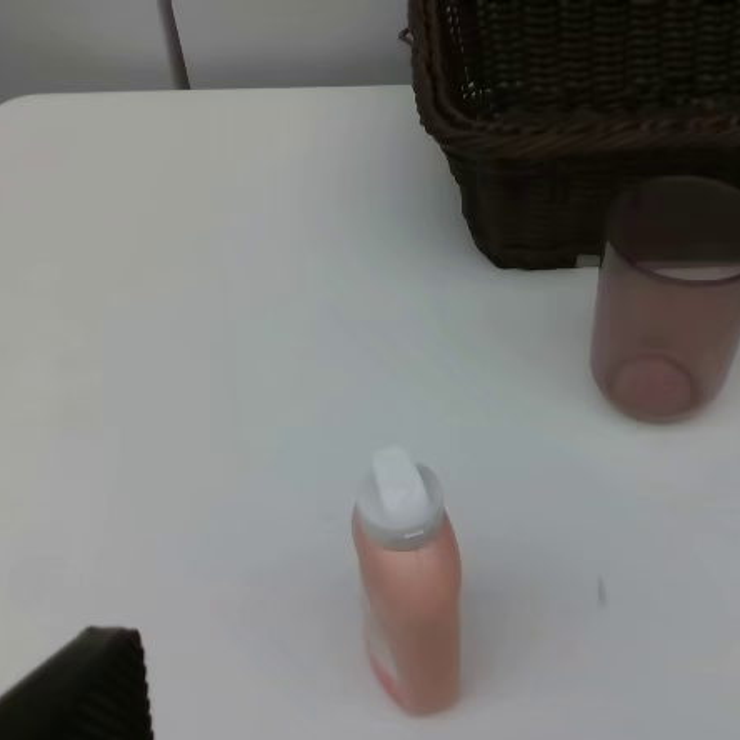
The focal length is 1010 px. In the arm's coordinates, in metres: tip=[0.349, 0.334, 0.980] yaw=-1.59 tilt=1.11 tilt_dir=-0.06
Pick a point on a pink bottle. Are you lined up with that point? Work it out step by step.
Pink bottle: pixel (409, 602)
Spot straight below the gripper: below the picture
Gap right in the picture: about 0.001 m
Gap up in the picture: about 0.103 m
Picture right, in the arm's axes = (cos(yaw), sin(yaw)) = (cos(-1.59), sin(-1.59)) = (-0.019, -1.000)
Picture up, in the arm's axes = (-sin(yaw), cos(yaw)) = (1.000, -0.019)
Move = gap right * picture right + gap up * picture up = 0.001 * (-0.019, -1.000) + 0.103 * (1.000, -0.019) = (0.103, -0.003) m
Target = tip + move = (0.349, 0.334) + (0.103, -0.003) = (0.452, 0.331) m
Length of the move = sqrt(0.103^2 + (-0.003)^2) = 0.103 m
Lined up (within 0.02 m)? 0.103 >= 0.02, so no
